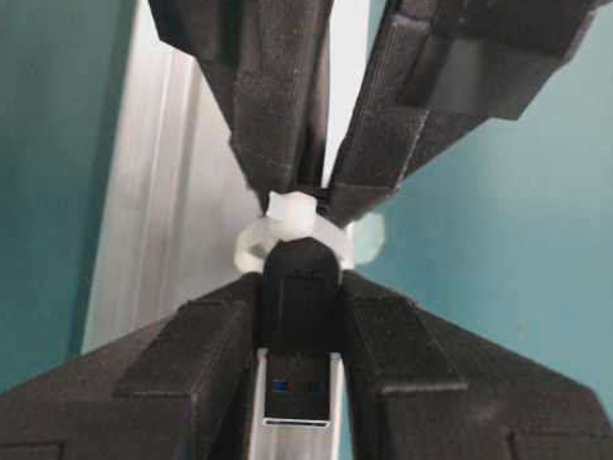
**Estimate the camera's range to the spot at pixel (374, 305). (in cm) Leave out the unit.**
12.4

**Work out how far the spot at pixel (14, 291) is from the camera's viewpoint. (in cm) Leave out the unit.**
21.1

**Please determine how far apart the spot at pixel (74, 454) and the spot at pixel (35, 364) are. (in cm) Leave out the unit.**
13.8

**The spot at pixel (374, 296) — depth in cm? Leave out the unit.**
13.1

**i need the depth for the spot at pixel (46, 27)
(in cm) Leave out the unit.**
23.6

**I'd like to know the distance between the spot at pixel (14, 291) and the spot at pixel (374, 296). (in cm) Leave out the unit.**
11.8

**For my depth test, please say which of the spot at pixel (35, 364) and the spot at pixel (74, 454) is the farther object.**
spot at pixel (35, 364)

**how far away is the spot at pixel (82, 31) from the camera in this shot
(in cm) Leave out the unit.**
23.7

